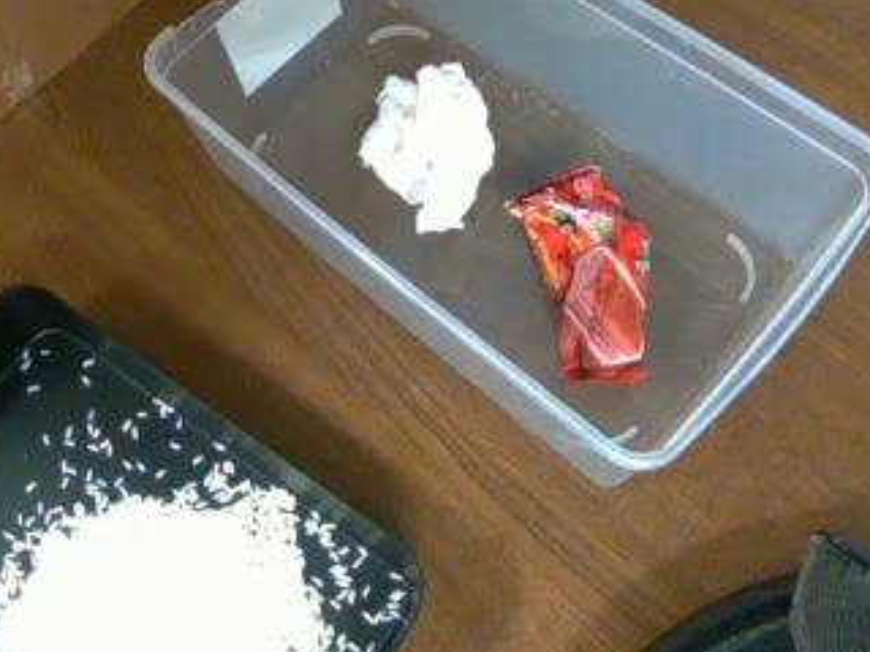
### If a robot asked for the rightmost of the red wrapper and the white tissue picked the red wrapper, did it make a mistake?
No

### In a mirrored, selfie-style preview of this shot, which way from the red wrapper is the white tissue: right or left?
Right

